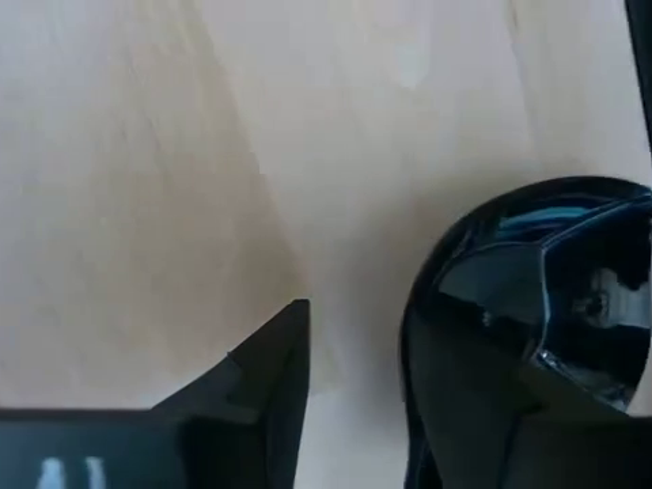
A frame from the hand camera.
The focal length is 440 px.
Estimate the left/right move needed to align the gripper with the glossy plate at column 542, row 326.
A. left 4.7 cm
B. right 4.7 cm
B
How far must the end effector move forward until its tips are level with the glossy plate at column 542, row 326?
0.6 cm.
